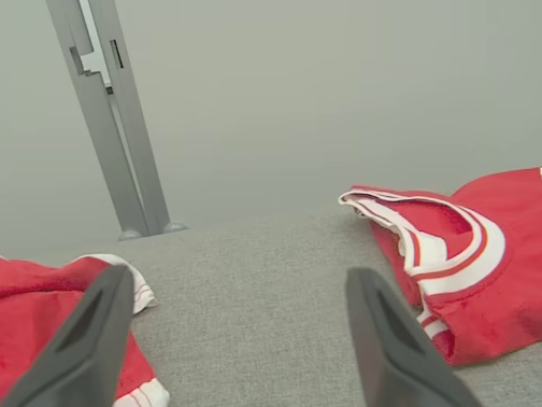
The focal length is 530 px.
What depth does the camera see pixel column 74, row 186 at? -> Estimated at 731 millimeters.
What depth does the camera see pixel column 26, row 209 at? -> Estimated at 737 millimeters.
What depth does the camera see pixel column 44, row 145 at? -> Estimated at 703 millimeters.
